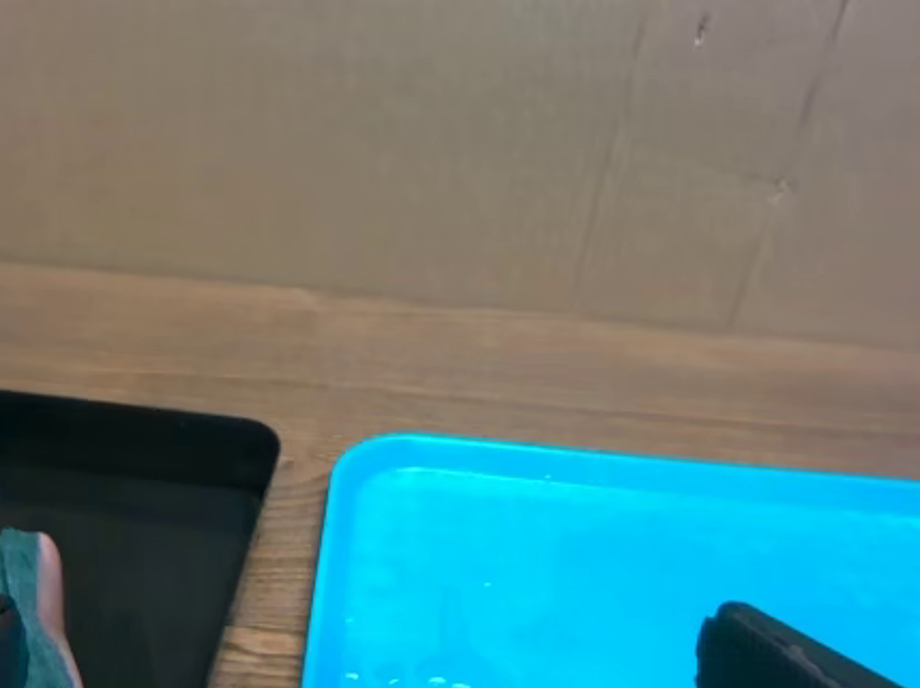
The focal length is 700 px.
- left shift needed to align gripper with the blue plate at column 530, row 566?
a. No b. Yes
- a
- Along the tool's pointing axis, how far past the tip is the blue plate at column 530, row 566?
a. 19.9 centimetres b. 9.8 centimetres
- a
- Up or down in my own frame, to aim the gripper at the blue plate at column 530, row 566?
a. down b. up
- a
